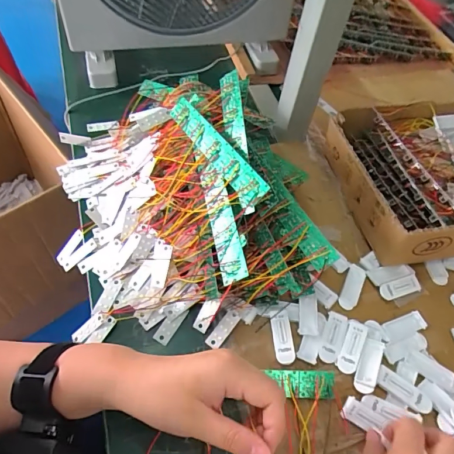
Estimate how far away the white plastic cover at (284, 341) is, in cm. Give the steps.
Opposite edges: (278, 314), (287, 365)
Real size ≈ 5.5 cm
Size in pixels = √((287 - 278)² + (365 - 314)²) = 52 px
Focal length ≈ 380 px
Distance from the camera = focal length × real size / size in pixels = 380 × 5.5 / 52 = 40.2 cm
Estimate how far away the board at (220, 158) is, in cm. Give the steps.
Opposite edges: (172, 107), (259, 200)
Real size ≈ 13.3 cm
Size in pixels = √((259 - 172)² + (200 - 107)²) = 127 px
Distance from the camera = focal length × real size / size in pixels = 380 × 13.3 / 127 = 39.8 cm
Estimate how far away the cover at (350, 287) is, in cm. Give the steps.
Opposite edges: (359, 266), (345, 310)
Real size ≈ 5.4 cm
Size in pixels = √((359 - 345)² + (310 - 266)²) = 46 px
Distance from the camera = focal length × real size / size in pixels = 380 × 5.4 / 46 = 44.6 cm
